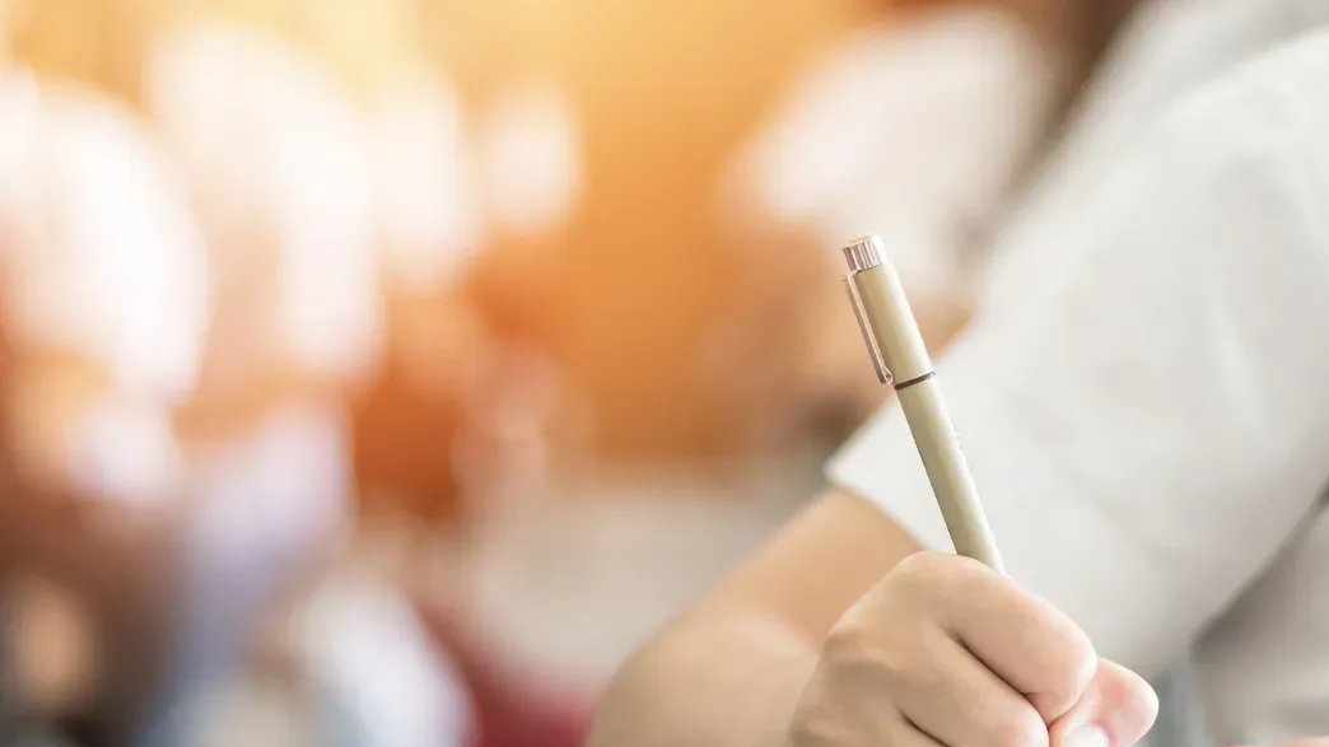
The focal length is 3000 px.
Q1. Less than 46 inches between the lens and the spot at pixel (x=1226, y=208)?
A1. yes

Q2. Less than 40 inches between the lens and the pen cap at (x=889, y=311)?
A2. yes

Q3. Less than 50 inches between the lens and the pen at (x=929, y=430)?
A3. yes

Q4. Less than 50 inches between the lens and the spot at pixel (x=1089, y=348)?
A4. yes

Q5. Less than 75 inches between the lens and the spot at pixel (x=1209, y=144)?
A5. yes

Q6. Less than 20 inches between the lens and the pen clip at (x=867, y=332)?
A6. no

